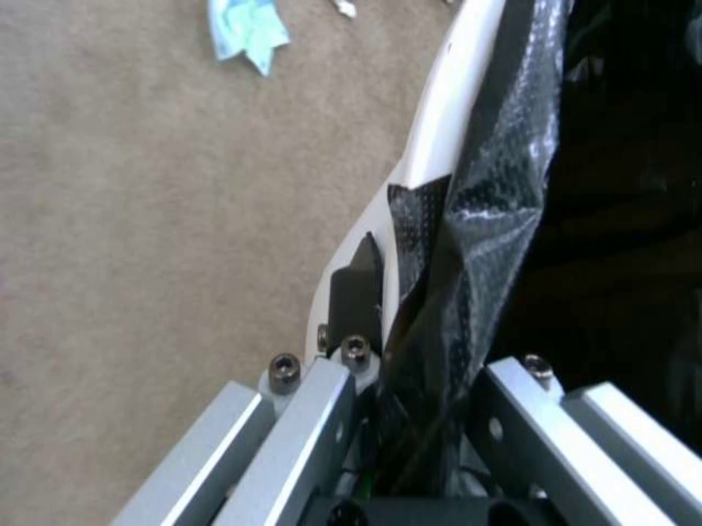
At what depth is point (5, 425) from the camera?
25.3cm

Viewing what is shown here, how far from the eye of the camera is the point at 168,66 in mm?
375

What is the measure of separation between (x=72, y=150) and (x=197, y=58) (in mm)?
149

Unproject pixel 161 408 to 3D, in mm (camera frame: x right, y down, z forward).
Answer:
(-165, 97, 308)

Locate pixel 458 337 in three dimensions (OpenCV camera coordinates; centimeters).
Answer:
(2.5, 1.3, 8.1)

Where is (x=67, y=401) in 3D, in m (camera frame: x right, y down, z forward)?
(-0.221, 0.083, 0.274)

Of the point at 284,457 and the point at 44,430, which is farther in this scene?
the point at 44,430

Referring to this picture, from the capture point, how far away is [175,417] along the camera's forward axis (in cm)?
31.2

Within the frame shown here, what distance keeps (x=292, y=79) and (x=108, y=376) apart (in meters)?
0.328

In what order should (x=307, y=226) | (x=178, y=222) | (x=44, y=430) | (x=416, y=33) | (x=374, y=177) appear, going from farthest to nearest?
(x=416, y=33) → (x=374, y=177) → (x=307, y=226) → (x=178, y=222) → (x=44, y=430)

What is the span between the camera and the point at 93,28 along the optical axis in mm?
341

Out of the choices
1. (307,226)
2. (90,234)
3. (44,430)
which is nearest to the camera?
(44,430)

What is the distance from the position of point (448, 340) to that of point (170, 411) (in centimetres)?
30.5

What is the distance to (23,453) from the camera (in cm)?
25.5

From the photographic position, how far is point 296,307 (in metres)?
0.399

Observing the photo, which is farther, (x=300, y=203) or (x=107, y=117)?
(x=300, y=203)

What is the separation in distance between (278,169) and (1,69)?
0.245m

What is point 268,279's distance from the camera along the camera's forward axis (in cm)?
38.7

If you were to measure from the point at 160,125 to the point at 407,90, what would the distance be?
1.273 feet

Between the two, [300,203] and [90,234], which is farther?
[300,203]

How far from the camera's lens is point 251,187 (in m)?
0.399

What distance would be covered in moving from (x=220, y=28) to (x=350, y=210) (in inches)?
8.51

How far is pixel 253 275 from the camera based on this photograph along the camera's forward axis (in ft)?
1.242
